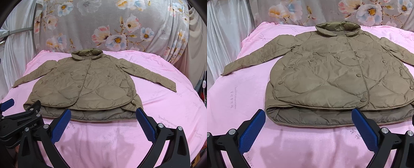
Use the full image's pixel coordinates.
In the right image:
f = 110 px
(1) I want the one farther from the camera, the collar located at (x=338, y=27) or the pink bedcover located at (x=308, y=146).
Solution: the collar
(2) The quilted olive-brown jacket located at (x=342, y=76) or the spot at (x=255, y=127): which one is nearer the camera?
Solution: the spot at (x=255, y=127)
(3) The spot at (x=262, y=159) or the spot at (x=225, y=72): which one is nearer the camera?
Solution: the spot at (x=262, y=159)
